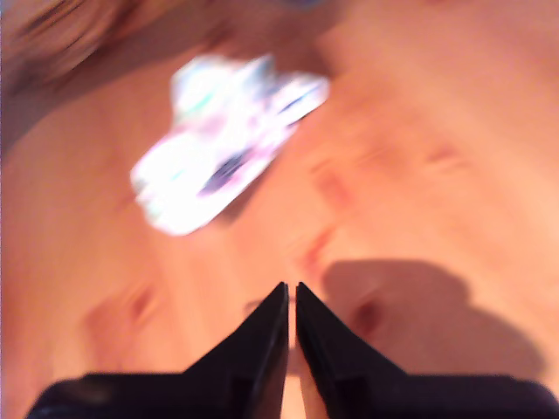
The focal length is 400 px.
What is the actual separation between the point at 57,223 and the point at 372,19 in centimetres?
37.6

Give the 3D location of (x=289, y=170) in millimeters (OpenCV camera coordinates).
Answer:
(4, -34, 349)

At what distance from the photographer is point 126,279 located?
34.9 cm

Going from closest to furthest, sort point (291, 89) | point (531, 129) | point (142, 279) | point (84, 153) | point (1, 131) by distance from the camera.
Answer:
point (531, 129)
point (142, 279)
point (291, 89)
point (84, 153)
point (1, 131)

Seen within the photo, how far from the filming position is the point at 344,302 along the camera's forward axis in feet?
0.936

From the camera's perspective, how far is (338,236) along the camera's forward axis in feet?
1.012

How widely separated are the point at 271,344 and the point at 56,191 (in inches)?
16.34

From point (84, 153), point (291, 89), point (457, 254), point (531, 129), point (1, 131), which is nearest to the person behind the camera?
point (457, 254)

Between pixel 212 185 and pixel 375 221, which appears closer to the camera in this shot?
pixel 375 221

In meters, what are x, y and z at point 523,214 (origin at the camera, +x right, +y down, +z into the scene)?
(0.164, 0.003, 0.275)

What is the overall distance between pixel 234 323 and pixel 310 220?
3.92 inches

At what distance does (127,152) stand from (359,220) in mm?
258

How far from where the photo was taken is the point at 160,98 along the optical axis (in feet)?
1.448

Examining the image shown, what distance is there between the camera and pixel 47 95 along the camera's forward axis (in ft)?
1.669

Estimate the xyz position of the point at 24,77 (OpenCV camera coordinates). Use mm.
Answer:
(-356, -181, 546)

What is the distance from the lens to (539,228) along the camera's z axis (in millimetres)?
269

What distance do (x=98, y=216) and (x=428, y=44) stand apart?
1.152ft

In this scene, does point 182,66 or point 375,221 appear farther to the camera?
point 182,66

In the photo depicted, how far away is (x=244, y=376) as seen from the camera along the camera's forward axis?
70mm

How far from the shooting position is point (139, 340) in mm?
320

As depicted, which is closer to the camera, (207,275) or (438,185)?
(438,185)

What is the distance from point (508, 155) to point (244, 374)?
28.8cm

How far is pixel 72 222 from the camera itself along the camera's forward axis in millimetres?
399
